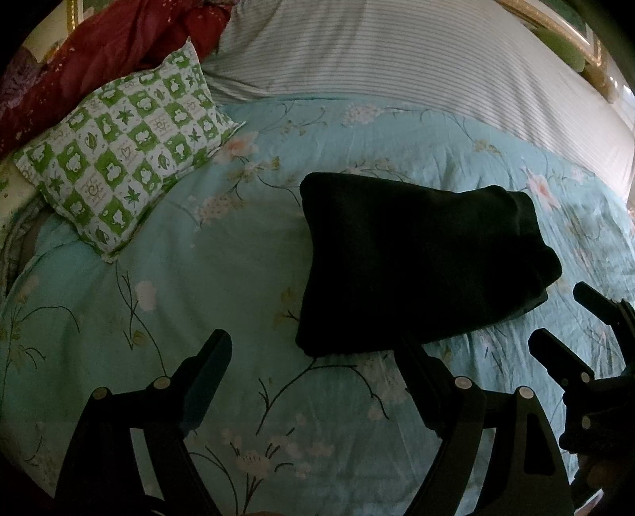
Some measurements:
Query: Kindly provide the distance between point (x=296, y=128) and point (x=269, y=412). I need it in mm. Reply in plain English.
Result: Point (x=296, y=128) and point (x=269, y=412) are 428 millimetres apart.
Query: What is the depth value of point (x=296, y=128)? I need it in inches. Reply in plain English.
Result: From the lens, point (x=296, y=128) is about 15.5 inches away.
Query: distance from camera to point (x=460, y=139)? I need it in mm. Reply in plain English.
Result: The camera is separated from point (x=460, y=139) by 365 millimetres.
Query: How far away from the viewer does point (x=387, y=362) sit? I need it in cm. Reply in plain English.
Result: The camera is separated from point (x=387, y=362) by 18.2 centimetres.
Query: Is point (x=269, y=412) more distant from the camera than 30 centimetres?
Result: no
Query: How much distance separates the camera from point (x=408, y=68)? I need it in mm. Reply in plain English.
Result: Point (x=408, y=68) appears at a camera distance of 346 millimetres.
